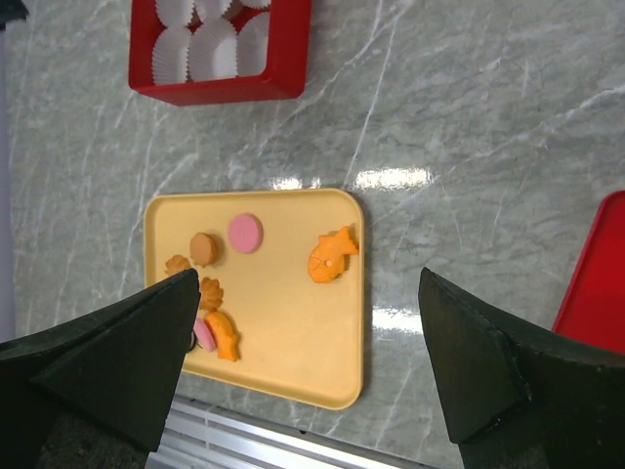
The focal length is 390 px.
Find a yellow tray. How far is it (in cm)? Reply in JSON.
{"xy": [298, 324], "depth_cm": 40.9}
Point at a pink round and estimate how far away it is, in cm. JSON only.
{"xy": [244, 229], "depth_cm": 43.2}
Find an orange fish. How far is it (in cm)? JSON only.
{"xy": [326, 261], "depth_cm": 37.6}
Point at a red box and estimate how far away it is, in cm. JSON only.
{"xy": [283, 78], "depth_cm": 36.6}
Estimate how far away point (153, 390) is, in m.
0.110
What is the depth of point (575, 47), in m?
0.290
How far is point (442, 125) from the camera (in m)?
0.338
